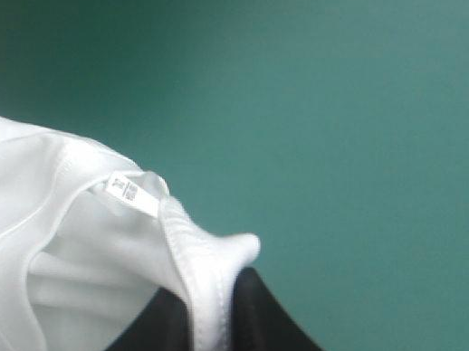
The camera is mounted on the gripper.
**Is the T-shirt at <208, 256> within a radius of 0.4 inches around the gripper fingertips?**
no

